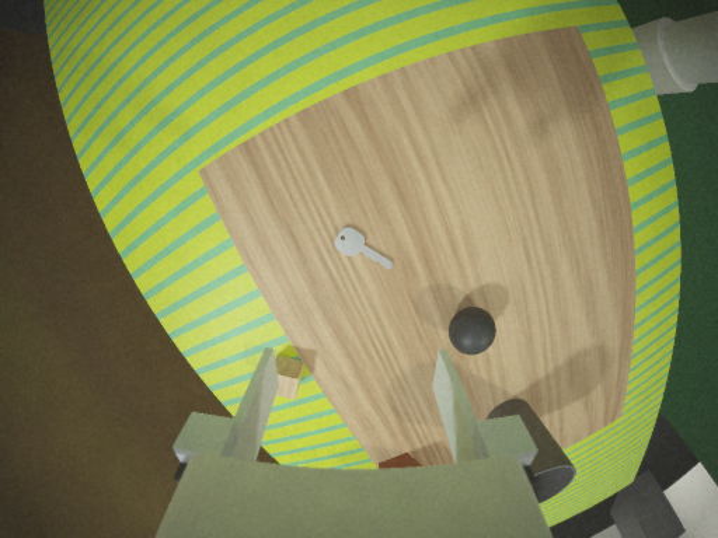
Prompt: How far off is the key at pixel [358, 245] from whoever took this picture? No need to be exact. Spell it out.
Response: twenty-five centimetres

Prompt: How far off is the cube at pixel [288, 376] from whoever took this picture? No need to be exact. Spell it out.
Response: twenty-seven centimetres

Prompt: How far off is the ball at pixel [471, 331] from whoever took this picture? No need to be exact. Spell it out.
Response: twenty-four centimetres

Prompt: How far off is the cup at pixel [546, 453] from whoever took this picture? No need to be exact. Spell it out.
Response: twenty-two centimetres

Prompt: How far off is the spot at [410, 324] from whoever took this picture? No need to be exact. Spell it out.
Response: twenty-eight centimetres

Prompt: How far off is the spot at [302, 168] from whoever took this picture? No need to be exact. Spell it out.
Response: twenty-four centimetres

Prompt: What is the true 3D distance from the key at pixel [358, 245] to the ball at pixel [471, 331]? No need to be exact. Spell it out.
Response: twelve centimetres

